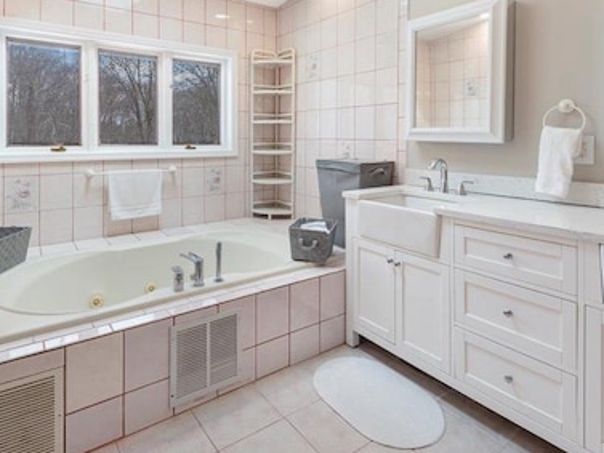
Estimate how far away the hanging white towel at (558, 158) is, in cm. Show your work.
Edges: (562, 127), (553, 198)
Actual span ≈ 30.1 cm
Span in pixels = √((562 - 553)² + (198 - 127)²) = 72 px
Focal length ≈ 400 px
Distance from the camera = focal length × actual span / span in pixels = 400 × 30.1 / 72 = 167.2 cm
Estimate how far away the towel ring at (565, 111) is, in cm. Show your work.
Edges: (543, 115), (587, 118)
Actual span ≈ 19.3 cm
Span in pixels = √((587 - 543)² + (118 - 115)²) = 44 px
Distance from the camera = focal length × actual span / span in pixels = 400 × 19.3 / 44 = 175.5 cm
